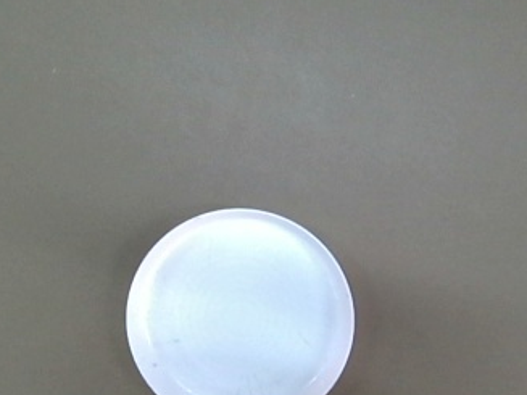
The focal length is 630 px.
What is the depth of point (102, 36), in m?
0.495
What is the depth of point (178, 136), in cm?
50.4
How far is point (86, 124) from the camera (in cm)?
50.5
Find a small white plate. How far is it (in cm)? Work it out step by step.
Position in the image: (239, 307)
Edges: (126, 320), (353, 320)
Apparent size = 353 - 126 = 227 px
True size ≈ 18.6 cm
Distance = focal length * true size / apparent size = 630 * 18.6 / 227 = 51.6 cm
